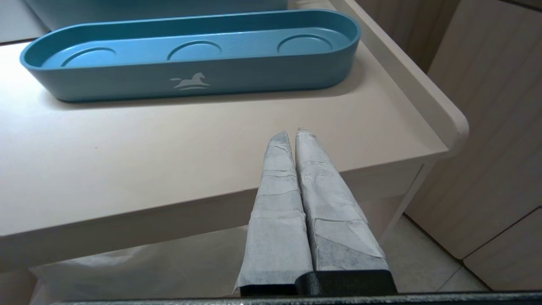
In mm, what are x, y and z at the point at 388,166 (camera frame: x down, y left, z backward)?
(11, -106, -247)

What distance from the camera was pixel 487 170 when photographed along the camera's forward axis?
0.663 metres

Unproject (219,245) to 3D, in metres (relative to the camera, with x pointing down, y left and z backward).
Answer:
(0.184, 0.106, -0.552)

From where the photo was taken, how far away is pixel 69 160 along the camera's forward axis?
0.267 meters

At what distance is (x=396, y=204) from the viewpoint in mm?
353

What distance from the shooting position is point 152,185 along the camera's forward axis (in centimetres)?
24.2

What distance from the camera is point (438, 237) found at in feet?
3.007

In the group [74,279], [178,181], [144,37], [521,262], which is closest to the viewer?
[178,181]

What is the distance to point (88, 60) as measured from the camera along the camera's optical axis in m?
0.338

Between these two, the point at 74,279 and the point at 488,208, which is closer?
the point at 74,279

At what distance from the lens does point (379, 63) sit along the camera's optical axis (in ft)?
1.094

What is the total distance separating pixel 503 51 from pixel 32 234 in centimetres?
76.3

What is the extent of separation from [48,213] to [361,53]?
0.375 m

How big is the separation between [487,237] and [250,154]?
0.832 metres

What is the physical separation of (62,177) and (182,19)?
0.236m

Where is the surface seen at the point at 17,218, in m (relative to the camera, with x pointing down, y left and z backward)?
(0.053, 0.215, -0.229)

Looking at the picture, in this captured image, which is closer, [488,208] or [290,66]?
[290,66]

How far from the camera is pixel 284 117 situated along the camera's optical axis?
0.288 meters

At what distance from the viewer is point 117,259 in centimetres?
50.9

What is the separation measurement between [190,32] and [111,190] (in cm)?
23.3

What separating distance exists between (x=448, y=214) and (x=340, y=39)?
2.487 feet

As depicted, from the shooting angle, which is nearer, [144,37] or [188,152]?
[188,152]

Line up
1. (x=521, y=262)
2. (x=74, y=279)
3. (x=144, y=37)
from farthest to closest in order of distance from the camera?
(x=521, y=262), (x=74, y=279), (x=144, y=37)
